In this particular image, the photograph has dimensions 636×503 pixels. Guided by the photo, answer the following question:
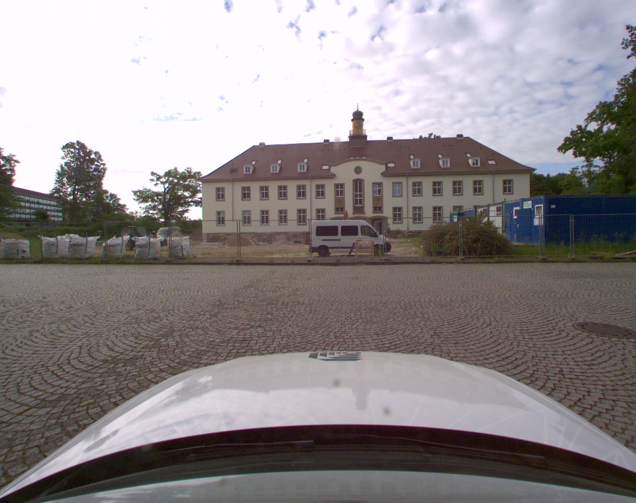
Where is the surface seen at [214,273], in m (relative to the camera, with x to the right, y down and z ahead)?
(-3.68, 0.76, 11.77)

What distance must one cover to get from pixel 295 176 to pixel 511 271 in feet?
136

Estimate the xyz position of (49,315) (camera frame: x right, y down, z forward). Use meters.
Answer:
(-5.15, 1.20, 6.49)

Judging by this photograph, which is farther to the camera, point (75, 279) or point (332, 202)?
point (332, 202)

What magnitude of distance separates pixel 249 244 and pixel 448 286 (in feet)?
111

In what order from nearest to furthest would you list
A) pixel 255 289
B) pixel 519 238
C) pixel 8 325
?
pixel 8 325
pixel 255 289
pixel 519 238

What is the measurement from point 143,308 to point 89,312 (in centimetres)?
97

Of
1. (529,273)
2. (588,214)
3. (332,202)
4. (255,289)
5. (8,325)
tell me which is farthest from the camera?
(332,202)

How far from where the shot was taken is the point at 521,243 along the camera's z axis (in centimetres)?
1653

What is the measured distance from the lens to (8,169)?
75.5 metres

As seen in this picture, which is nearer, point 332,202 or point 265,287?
point 265,287

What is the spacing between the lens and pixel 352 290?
7899 millimetres

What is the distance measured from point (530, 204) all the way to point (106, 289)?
2069 centimetres

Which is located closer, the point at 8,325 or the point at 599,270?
the point at 8,325

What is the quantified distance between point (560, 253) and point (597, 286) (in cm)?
921

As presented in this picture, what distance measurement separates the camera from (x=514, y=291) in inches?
286

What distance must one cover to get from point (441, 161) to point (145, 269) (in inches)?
1762

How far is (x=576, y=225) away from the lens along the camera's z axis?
54.2 ft

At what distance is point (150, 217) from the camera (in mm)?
75441

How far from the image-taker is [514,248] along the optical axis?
15962 millimetres

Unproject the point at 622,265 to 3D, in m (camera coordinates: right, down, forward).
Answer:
(11.41, 0.52, 11.63)

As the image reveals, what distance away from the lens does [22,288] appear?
9.69m

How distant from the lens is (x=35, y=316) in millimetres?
6529
